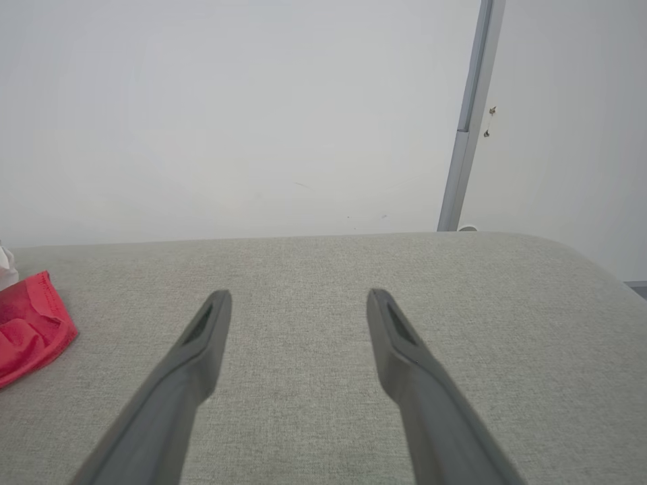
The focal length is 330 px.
What's the z-distance of the white wall seen at (164, 101) from the camera (inches)? Answer: 19.3 in
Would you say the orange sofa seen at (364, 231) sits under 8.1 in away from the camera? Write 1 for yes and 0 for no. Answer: This image doesn't seem to have an orange sofa in it.
How far off is pixel (131, 98) from whoever took this picture (inches)? Answer: 19.0 in
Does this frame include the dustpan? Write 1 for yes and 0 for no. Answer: 0
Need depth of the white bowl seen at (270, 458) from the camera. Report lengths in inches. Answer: I can't answer that: there isn't a white bowl in the photo.
